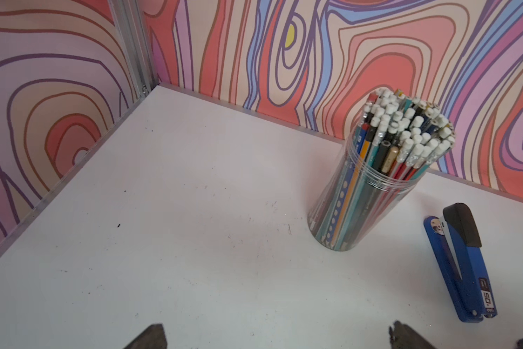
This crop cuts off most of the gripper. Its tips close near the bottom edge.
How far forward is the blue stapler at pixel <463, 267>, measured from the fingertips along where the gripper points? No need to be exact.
About 7 inches
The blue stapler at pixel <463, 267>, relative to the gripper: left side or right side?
Right
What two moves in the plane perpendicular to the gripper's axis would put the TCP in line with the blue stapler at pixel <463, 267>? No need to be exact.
Right: 10 inches, then down: 5 inches
